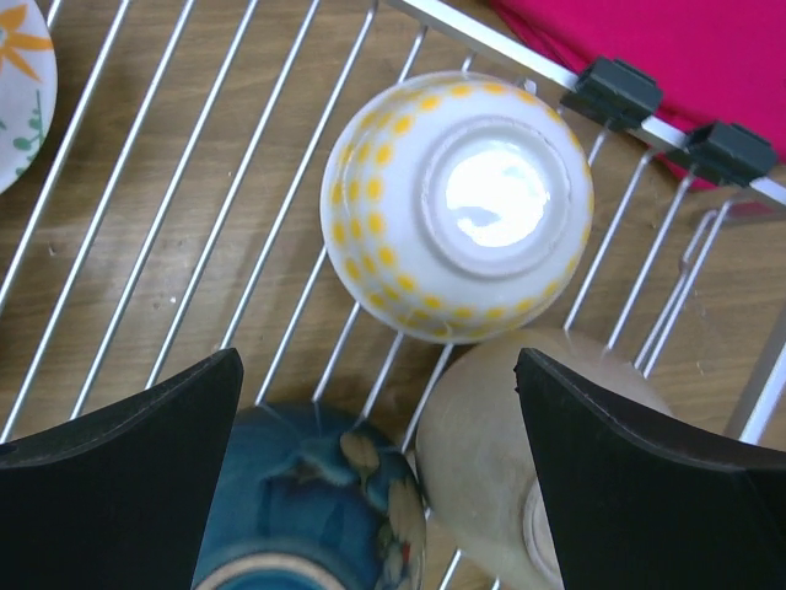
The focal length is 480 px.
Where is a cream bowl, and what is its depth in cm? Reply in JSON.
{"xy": [457, 196], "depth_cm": 16.3}
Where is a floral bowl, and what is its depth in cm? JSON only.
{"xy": [28, 68], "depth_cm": 18.5}
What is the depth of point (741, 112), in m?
0.25
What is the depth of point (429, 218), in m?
0.16
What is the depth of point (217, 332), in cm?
25.6
